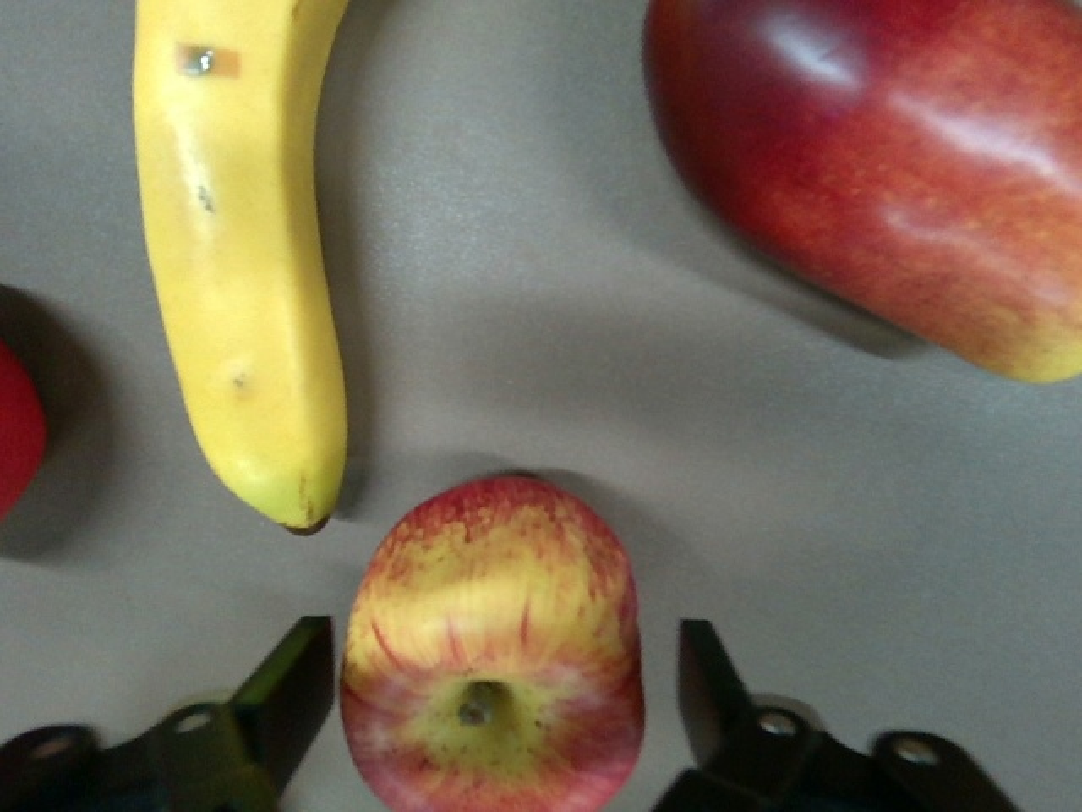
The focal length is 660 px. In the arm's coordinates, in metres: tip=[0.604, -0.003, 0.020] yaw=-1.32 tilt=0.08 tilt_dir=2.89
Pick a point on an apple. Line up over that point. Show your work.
Apple: at (491, 645)
Where the gripper would land: (505, 661)
Gap right in the picture ≈ 0.002 m
Gap up in the picture ≈ 0.026 m
Picture right, in the arm's axes = (cos(yaw), sin(yaw)) = (cos(-1.32), sin(-1.32)) = (0.248, -0.969)
Picture up, in the arm's axes = (-sin(yaw), cos(yaw)) = (0.969, 0.248)
Move = gap right × picture right + gap up × picture up = 0.002 × (0.248, -0.969) + 0.026 × (0.969, 0.248) = (0.026, 0.005) m
Goal = tip + move = (0.604, -0.003) + (0.026, 0.005) = (0.630, 0.002) m
Length of the move = √(0.026² + 0.005²) = 0.026 m
Lined up to begin with (within 0.02 m)? 0.026 ≥ 0.02, so no
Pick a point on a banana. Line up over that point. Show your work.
Banana: at (237, 256)
Where the gripper would land: (505, 661)
Gap right in the picture ≈ -0.053 m
Gap up in the picture ≈ 0.100 m
Picture right, in the arm's axes = (cos(yaw), sin(yaw)) = (cos(-1.32), sin(-1.32)) = (0.248, -0.969)
Picture up, in the arm's axes = (-sin(yaw), cos(yaw)) = (0.969, 0.248)
Move = gap right × picture right + gap up × picture up = -0.053 × (0.248, -0.969) + 0.100 × (0.969, 0.248) = (0.084, 0.076) m
Goal = tip + move = (0.604, -0.003) + (0.084, 0.076) = (0.688, 0.073) m
Length of the move = √(0.084² + 0.076²) = 0.113 m
Lined up to begin with (within 0.02 m)? 0.113 ≥ 0.02, so no
